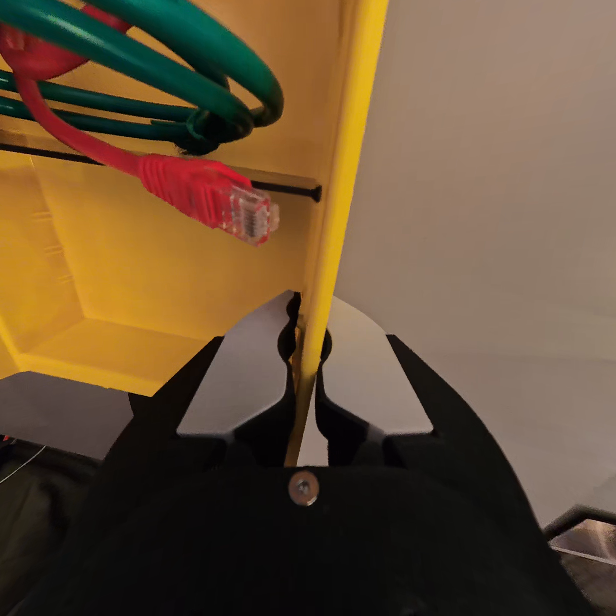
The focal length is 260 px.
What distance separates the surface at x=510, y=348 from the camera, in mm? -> 178 mm
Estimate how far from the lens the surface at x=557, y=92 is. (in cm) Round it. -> 12 cm
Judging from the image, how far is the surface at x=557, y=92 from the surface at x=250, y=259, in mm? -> 174 mm
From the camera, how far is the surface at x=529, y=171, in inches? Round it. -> 5 in
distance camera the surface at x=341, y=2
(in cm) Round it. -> 10 cm
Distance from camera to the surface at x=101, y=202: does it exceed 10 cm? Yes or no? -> Yes
